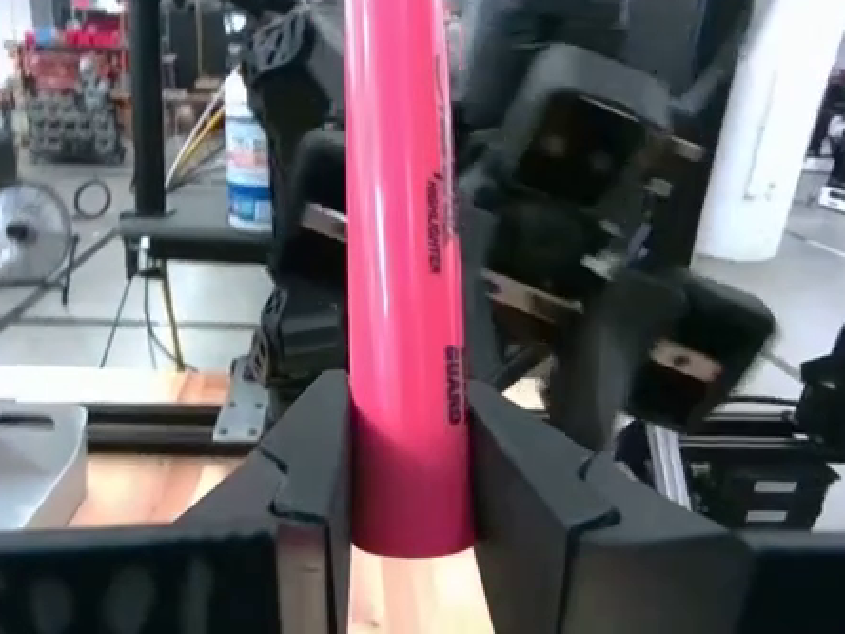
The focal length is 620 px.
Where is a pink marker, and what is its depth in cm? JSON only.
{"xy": [404, 263], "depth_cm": 9.2}
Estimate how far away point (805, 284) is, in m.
3.609
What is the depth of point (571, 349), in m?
0.222
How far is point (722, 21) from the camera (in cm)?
50.6
